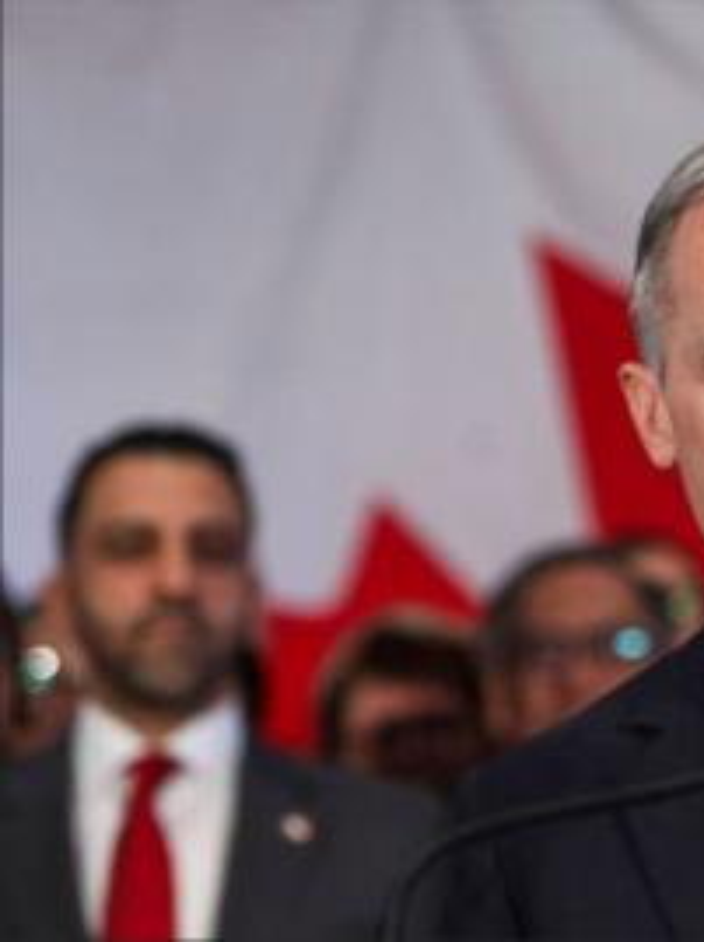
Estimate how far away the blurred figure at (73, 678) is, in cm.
1037.4
